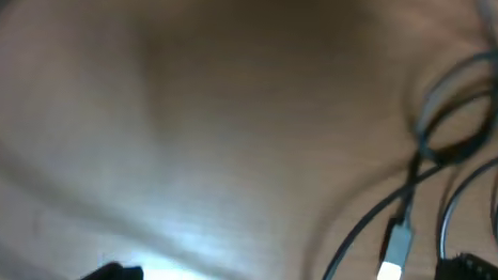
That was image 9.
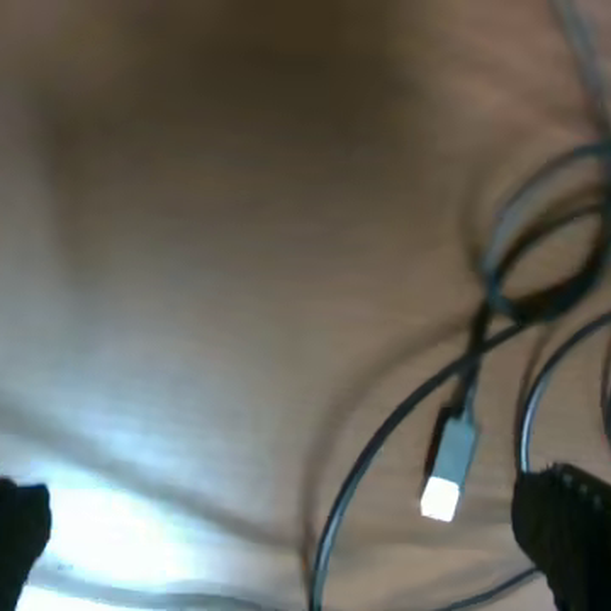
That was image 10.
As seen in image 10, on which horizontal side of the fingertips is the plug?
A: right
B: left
A
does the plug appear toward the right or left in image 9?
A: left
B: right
B
